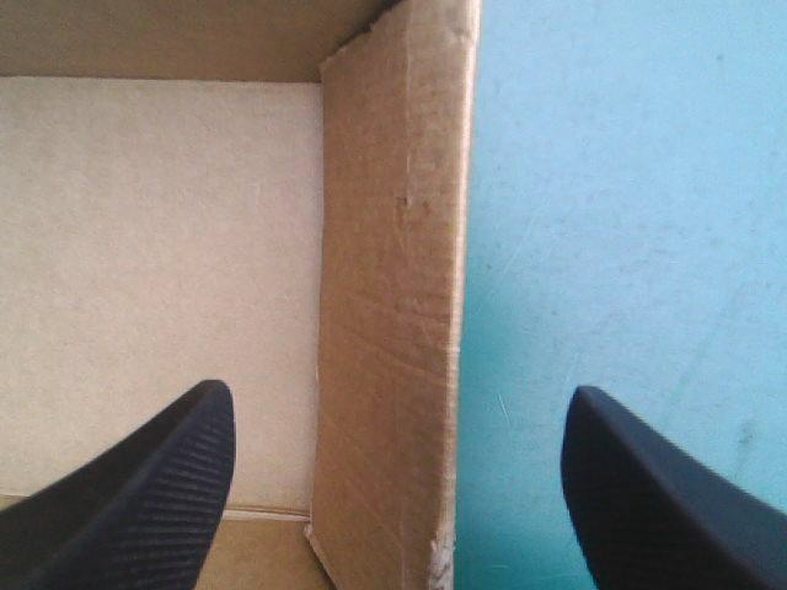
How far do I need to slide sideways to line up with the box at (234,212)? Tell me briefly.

Approximately 2.6 inches left.

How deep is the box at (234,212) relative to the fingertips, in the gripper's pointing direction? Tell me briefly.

5.4 inches from the fingertips.

